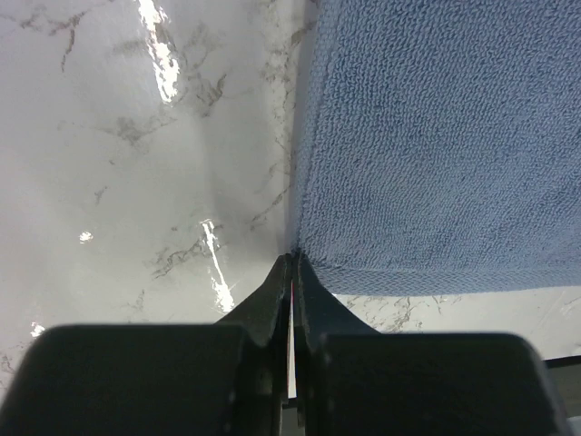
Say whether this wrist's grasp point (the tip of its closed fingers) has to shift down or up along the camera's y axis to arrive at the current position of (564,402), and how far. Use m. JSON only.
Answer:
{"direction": "down", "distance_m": 0.149}

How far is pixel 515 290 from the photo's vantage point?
0.189 m

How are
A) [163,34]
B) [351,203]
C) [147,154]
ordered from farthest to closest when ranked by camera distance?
[351,203] → [147,154] → [163,34]

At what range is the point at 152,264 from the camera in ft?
0.483

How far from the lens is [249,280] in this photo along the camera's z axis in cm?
16.1

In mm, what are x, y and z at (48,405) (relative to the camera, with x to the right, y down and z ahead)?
(-21, 16, 30)

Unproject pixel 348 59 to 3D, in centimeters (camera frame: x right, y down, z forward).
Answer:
(1.5, -4.6, 10.3)

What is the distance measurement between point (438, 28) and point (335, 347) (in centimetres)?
10.1

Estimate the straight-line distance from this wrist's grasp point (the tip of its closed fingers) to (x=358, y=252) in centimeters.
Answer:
2.9

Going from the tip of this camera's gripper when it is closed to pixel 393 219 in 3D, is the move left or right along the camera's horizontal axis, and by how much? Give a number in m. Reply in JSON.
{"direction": "right", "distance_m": 0.041}

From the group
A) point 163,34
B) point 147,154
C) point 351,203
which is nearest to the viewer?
point 163,34

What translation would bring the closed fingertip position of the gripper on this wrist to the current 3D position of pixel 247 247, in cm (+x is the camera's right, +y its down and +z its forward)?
(-1.8, -0.7, -0.1)

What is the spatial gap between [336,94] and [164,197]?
69 millimetres

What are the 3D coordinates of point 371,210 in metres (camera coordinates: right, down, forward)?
(0.030, -0.004, 0.139)

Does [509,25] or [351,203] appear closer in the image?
[509,25]

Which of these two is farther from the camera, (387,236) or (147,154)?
(387,236)

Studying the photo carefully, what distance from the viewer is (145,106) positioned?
0.105 meters

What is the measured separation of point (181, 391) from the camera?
30mm

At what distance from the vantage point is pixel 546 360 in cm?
26.7

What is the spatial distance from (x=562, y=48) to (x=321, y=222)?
95mm

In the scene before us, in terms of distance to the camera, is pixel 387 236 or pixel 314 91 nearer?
pixel 314 91

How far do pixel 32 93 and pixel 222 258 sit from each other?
8.5cm

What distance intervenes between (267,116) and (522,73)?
82 millimetres

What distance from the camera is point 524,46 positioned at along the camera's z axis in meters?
0.107

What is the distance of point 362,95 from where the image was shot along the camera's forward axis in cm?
11.0

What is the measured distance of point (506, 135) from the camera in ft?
0.412

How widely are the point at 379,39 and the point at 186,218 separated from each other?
0.089 m
